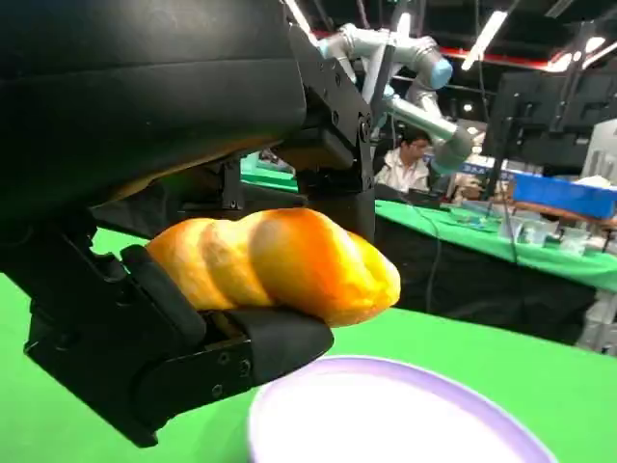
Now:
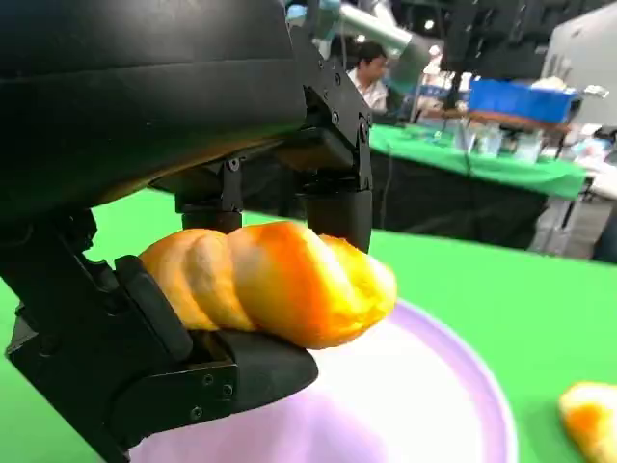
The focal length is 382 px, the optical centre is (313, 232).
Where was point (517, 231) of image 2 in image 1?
[566, 321]
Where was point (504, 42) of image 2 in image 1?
[545, 133]
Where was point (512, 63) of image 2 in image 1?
[553, 152]
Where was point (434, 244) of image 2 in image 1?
[487, 333]
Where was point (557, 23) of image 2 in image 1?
[598, 121]
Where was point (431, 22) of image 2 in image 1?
[471, 105]
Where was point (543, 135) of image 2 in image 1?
[587, 228]
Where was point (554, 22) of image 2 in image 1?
[595, 119]
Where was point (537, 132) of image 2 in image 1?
[581, 225]
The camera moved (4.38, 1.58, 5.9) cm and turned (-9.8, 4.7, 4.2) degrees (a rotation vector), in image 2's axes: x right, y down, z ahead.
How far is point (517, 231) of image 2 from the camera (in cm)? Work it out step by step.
Match in image 1: (566, 321)
Lens distortion: small
Without the rotation = (566, 321) rotated by (9.8, -4.7, -4.2) degrees = (522, 235)
Shift in x = 522 − 517 = 5 px, too small to triangulate
Depth by eye ≈ 89.2 cm
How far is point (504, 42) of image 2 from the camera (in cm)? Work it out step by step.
Match in image 1: (545, 133)
Lens distortion: small
Without the rotation = (545, 133) rotated by (9.8, -4.7, -4.2) degrees = (507, 49)
Shift in y = 49 − 42 = 7 px, too small to triangulate
Depth by eye ≈ 194.0 cm
